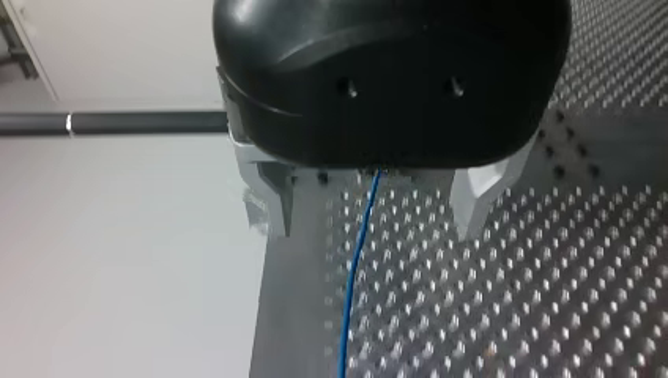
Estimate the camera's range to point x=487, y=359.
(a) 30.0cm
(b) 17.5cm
a
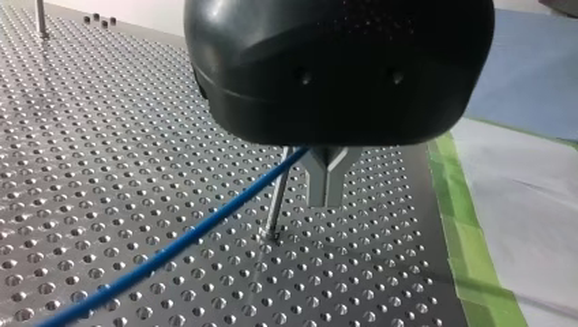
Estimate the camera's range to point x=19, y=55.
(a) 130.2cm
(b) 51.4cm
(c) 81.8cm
b
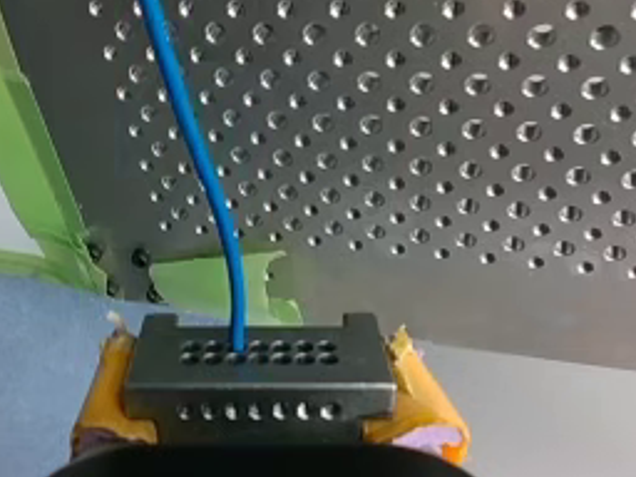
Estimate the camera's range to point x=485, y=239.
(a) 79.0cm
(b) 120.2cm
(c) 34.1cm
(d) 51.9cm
c
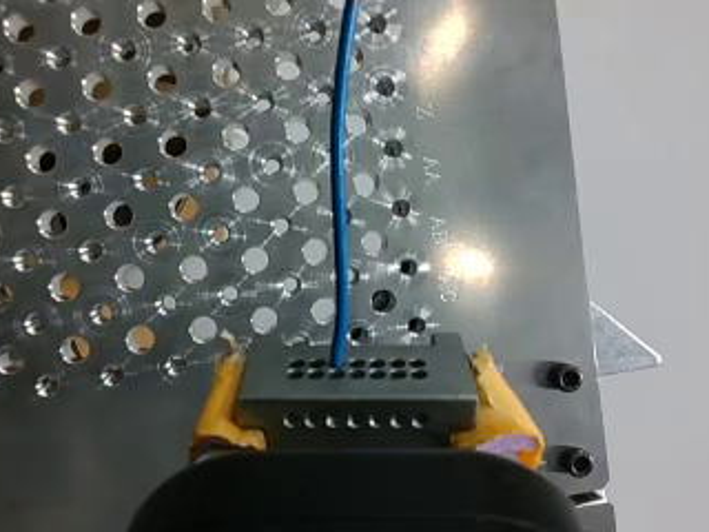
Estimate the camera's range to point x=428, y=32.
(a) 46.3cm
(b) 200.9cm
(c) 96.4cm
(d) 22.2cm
d
